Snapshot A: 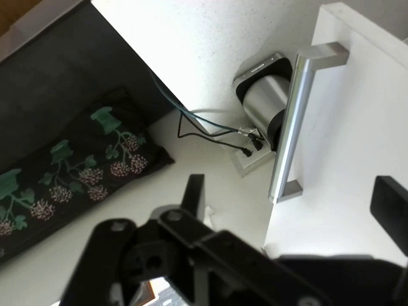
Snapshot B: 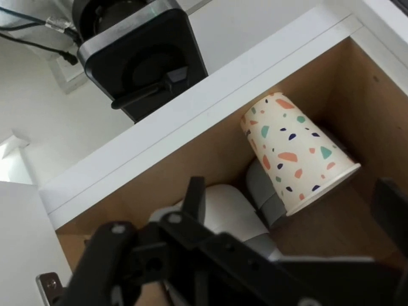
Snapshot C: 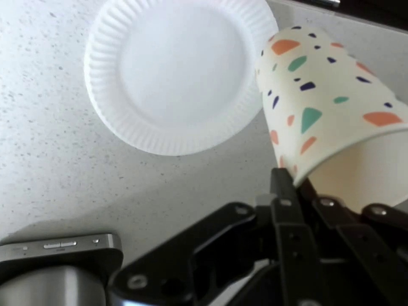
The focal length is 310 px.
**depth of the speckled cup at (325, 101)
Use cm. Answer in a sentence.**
That's 14.9cm.

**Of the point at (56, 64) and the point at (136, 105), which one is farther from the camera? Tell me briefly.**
the point at (136, 105)

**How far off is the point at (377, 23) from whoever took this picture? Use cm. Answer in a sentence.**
The point at (377, 23) sits about 41.7cm away.

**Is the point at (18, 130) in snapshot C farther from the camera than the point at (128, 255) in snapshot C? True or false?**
false

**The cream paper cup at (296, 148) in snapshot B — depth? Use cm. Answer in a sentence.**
The depth is 29.1cm.

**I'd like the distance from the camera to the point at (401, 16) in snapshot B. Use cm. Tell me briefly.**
27.4cm from the camera.

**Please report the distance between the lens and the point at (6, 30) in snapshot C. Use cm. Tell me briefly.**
Estimated at 28.5cm.

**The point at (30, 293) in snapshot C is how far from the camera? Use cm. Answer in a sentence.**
It's roughly 41.4cm from the lens.

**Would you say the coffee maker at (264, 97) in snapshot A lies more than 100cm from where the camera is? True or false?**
false

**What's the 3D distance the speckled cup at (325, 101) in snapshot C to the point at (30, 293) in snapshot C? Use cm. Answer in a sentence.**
They're about 43.3cm apart.

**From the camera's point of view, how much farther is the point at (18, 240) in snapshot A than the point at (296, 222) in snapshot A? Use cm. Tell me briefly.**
Roughly 86.4cm farther from the camera.

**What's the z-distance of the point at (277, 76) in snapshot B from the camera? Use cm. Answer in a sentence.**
The depth is 31.3cm.

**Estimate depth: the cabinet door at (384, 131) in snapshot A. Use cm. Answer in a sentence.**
I'd estimate 19.8cm.

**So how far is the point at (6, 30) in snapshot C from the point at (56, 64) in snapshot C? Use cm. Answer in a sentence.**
I'd say 4.6cm.

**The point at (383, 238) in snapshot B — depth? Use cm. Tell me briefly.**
Roughly 52.8cm.

